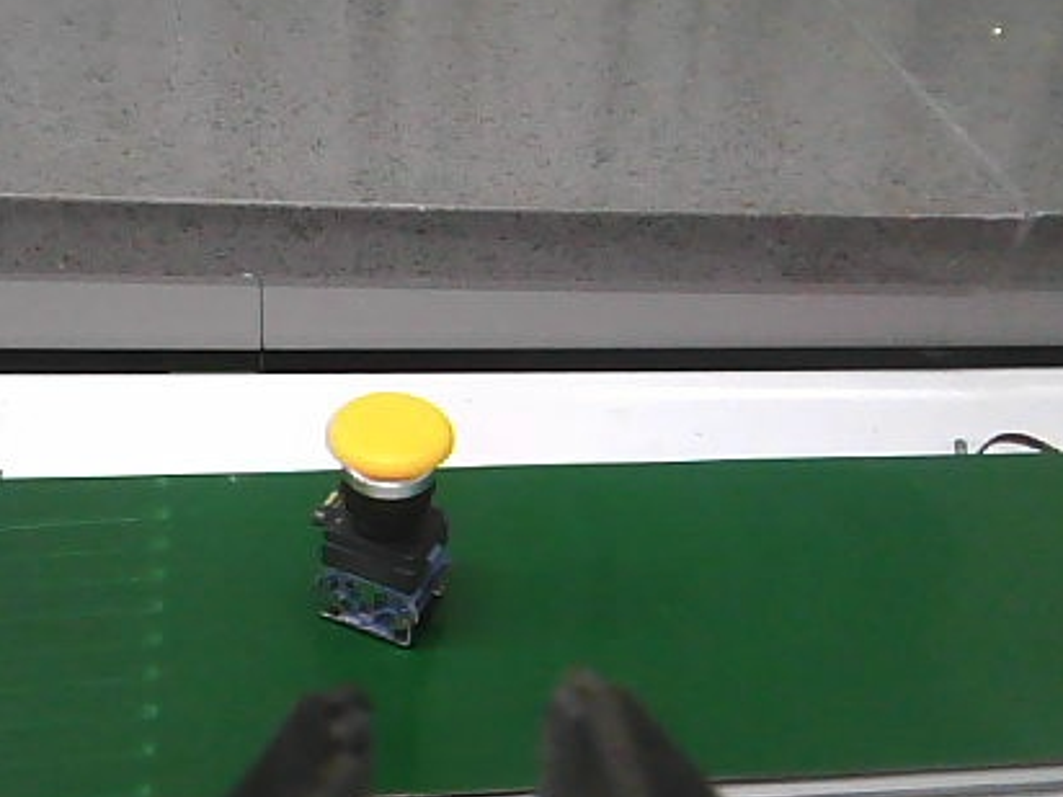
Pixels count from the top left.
the yellow button depth estimate ... 14.5 in
object width the yellow button ... 1.4 in
